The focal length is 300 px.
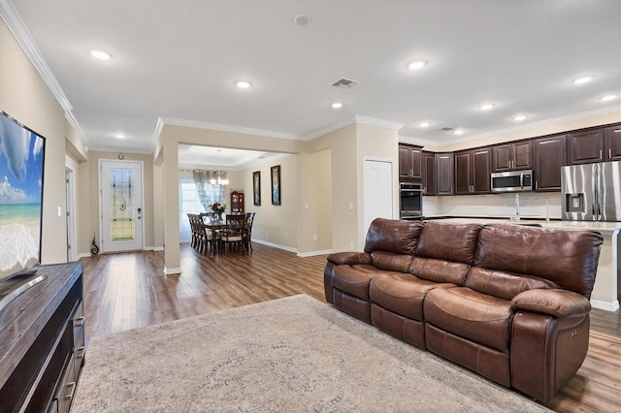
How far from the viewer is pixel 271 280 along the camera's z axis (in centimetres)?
479

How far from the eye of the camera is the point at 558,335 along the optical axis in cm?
172

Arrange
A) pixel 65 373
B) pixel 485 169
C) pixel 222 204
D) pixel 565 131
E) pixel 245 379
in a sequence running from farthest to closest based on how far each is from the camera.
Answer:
pixel 222 204 > pixel 485 169 > pixel 565 131 > pixel 245 379 > pixel 65 373

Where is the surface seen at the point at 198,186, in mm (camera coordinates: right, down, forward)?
(-3846, -683, 10227)

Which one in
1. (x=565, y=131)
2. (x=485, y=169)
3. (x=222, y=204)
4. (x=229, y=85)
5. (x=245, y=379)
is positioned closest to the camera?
(x=245, y=379)

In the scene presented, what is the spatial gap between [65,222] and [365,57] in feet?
15.3

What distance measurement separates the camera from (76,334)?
6.73ft

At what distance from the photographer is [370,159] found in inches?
217

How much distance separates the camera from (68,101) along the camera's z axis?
431 cm

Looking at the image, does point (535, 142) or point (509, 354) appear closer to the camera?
point (509, 354)

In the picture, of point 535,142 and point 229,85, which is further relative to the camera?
point 535,142

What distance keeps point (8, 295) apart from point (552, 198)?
754cm

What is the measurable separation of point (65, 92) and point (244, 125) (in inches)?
106

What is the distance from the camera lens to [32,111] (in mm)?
2910

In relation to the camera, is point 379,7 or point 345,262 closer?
point 379,7

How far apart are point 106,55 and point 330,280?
3353mm

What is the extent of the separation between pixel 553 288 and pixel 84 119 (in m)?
6.90

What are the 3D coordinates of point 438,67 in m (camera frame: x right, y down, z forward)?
(1.47, -1.60, 3.43)

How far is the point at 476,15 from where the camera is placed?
250cm

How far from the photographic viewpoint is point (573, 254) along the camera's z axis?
2.08 m

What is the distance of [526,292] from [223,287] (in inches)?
146

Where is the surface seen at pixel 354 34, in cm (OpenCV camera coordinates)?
(40, -158, 273)

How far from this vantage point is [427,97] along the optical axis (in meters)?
4.41
